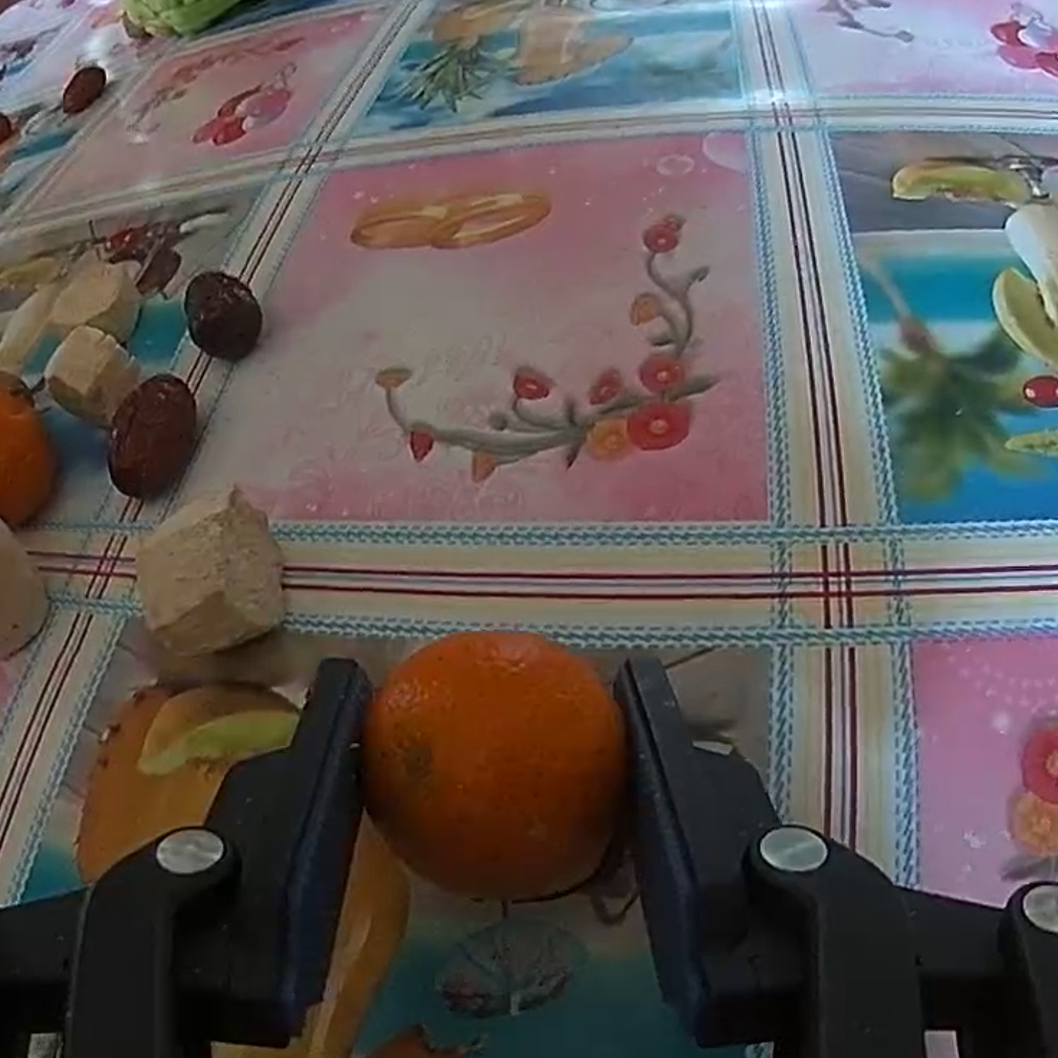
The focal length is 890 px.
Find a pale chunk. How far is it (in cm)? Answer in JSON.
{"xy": [210, 585], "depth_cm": 13.9}
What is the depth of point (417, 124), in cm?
26.3
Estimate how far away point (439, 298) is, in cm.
20.4
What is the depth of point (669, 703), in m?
0.10
